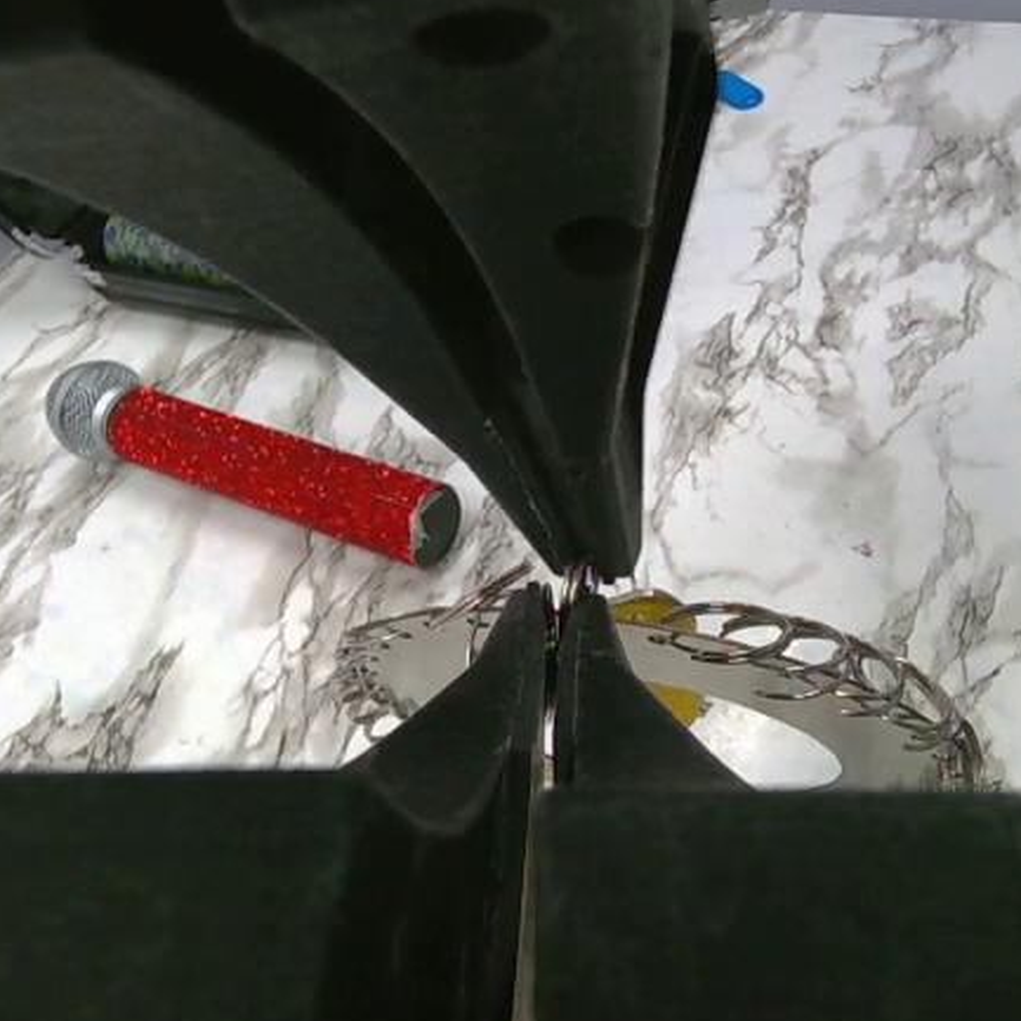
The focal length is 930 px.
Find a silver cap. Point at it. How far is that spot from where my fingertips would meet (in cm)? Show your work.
Where the fingertips would meet: at (563, 618), depth ≈ 14.9 cm
Silver cap: at (86, 394), depth ≈ 45.2 cm
Ahead = object depth - fingertip depth = 45.2 - 14.9 = 30.3 cm
Right of the fingertips ≈ -24.9 cm
Down from the fingertips ≈ -7.1 cm
Distance = √(ahead² + right² + down²) = √(30.3² + (-24.9)² + (-7.1)²) = 39.9 cm
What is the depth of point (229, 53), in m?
0.056
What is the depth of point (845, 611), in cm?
36.6
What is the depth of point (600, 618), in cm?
13.2
